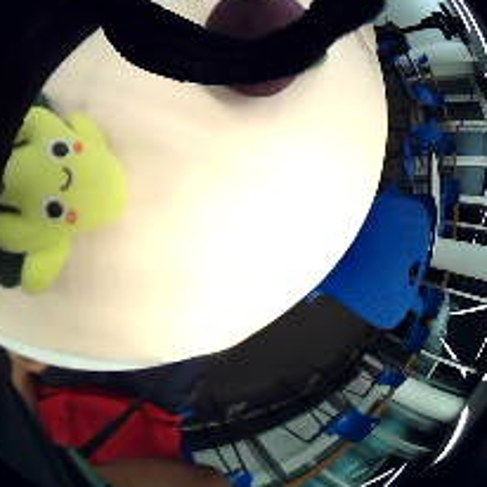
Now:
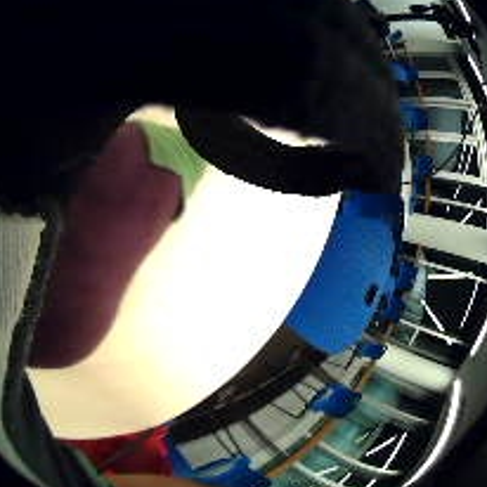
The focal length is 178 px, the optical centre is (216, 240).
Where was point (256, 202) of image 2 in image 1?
[334, 114]
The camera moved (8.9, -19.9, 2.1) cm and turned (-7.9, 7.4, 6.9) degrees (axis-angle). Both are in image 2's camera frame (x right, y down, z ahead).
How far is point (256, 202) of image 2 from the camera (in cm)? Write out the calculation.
Same point in image 1: (334, 114)
Lens distortion: too large to triangulate
Estimated depth: about 16.8 cm
